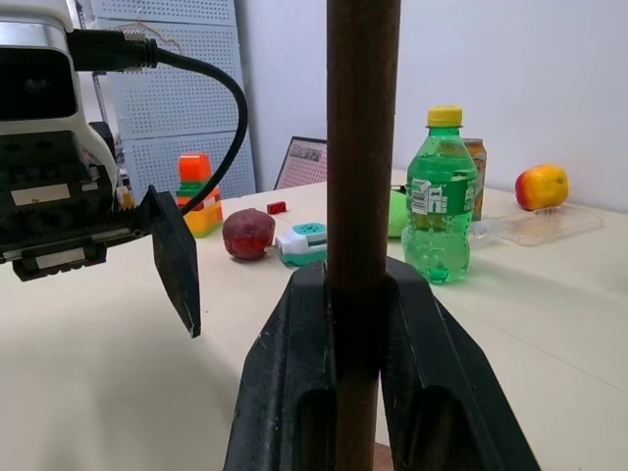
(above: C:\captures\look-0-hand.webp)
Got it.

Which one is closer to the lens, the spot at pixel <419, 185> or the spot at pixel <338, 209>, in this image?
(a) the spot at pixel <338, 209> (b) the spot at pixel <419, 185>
a
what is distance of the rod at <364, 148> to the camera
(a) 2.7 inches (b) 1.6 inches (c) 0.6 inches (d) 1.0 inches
a
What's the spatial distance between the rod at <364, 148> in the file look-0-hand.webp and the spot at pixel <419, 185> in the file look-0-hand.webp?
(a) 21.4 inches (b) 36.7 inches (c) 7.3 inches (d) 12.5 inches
d
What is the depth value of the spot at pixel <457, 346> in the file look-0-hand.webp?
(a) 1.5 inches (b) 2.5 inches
b
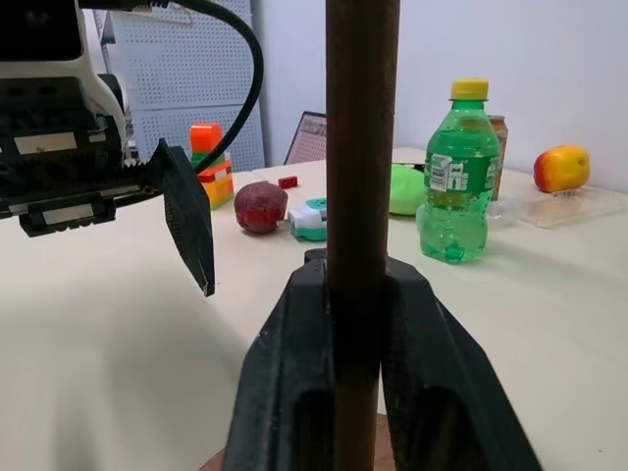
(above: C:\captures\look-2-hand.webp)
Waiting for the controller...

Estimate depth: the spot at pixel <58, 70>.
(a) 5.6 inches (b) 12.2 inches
a
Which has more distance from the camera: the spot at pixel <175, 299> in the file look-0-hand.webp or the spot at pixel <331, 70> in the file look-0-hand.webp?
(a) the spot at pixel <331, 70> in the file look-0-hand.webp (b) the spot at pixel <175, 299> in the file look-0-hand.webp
b
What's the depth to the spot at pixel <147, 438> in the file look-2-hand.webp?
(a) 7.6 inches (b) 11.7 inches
a
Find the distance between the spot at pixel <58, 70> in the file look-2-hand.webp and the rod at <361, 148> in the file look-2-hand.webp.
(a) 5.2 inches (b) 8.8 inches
a
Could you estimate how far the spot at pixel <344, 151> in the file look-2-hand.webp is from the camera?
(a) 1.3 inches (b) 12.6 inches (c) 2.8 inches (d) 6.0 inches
c
